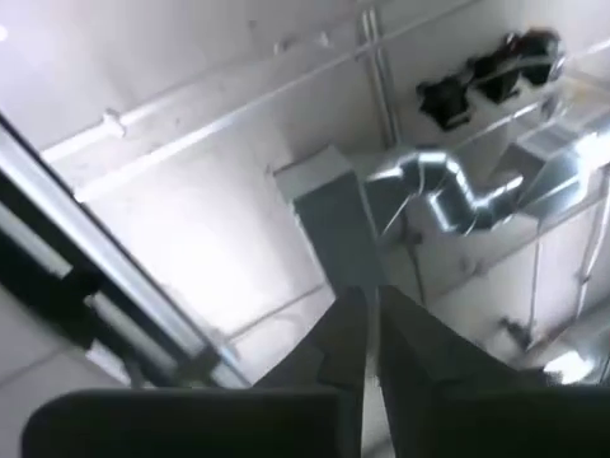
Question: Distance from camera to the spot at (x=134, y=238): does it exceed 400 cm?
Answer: no

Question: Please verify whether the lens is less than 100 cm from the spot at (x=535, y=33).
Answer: no

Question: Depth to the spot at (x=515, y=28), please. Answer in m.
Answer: ~2.137 m

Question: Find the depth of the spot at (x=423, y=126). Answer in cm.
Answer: ~228.6 cm

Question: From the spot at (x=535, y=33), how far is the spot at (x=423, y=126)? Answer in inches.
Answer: ~30.7 in

